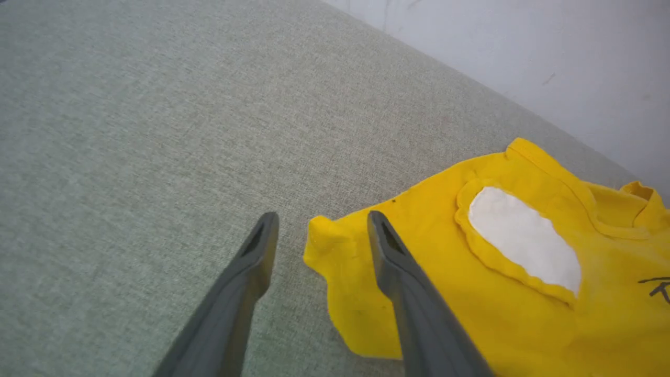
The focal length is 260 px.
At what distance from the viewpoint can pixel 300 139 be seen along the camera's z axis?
0.164 metres

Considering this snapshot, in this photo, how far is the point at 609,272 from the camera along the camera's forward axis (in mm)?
147

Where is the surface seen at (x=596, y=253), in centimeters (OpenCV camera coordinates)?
(16.5, 4.5, 15.5)

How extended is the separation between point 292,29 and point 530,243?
0.814ft

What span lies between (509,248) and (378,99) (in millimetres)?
137

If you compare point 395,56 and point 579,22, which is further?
point 579,22

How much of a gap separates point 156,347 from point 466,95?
299 millimetres

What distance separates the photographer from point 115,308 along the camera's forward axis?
0.104m

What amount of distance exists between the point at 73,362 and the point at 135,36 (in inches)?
7.91

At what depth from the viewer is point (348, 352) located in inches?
4.49

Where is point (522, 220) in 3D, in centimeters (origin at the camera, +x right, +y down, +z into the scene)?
(11.8, 2.4, 16.0)

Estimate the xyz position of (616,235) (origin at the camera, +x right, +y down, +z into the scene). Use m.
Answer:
(0.193, 0.036, 0.167)

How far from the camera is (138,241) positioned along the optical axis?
0.383 ft

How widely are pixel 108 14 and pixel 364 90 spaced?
0.681ft

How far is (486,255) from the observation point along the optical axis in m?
0.140

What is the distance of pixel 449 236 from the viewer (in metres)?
0.146

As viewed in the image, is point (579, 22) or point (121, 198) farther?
point (579, 22)

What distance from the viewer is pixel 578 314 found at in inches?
5.15

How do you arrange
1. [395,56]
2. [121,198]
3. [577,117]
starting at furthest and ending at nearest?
[577,117] > [395,56] > [121,198]

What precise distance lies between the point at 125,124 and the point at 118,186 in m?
0.040

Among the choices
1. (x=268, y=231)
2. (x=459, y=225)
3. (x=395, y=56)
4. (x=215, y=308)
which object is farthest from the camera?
(x=395, y=56)

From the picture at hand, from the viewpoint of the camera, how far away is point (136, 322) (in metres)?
0.103

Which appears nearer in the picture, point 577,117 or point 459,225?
point 459,225
